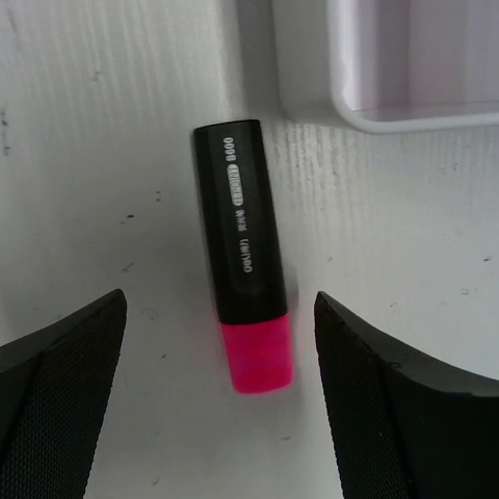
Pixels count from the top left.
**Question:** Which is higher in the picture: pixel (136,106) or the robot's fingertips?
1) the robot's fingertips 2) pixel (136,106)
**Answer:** 2

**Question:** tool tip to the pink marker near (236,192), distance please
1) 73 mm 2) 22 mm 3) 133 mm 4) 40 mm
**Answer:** 4

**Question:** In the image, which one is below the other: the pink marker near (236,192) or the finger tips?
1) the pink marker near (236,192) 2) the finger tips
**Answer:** 2

